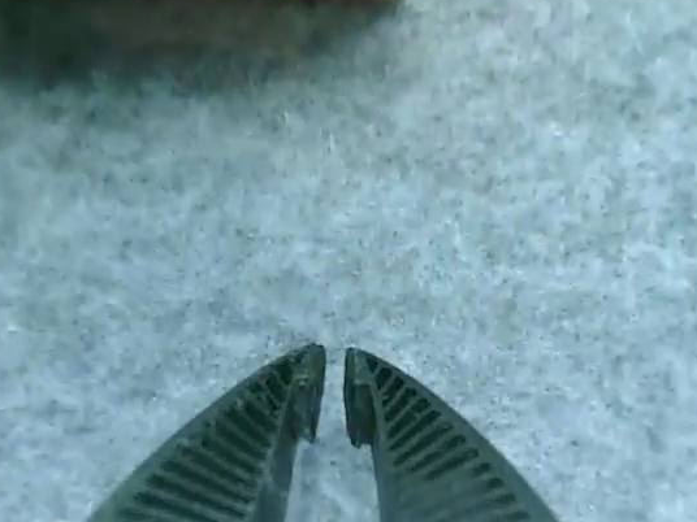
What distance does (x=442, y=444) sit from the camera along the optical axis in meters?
0.095

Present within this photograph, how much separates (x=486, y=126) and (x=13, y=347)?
122 mm

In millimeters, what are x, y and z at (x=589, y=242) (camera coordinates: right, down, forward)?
(57, -4, 136)

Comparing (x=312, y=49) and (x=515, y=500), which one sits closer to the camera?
(x=515, y=500)

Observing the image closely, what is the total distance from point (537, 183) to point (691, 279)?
0.042m

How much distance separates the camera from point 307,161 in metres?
0.142

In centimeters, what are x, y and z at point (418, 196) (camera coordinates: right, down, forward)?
(1.7, -1.5, 13.9)

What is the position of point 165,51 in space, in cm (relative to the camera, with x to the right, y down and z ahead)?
(-4.5, -5.2, 14.7)

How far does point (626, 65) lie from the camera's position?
14.1 centimetres

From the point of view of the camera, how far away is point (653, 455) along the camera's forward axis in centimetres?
13.0

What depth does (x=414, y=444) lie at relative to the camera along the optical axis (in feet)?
0.314

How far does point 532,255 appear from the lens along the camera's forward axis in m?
0.136

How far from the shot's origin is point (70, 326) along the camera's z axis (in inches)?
5.49

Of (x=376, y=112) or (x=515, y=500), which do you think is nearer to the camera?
(x=515, y=500)

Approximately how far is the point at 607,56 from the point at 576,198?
0.037m

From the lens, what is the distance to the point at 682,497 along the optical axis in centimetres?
12.8

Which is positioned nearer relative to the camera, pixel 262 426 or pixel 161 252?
pixel 262 426

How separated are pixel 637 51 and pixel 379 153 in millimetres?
69

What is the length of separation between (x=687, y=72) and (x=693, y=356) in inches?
2.71

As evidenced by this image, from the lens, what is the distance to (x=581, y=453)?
13.0cm

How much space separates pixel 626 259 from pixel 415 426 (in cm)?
7.0
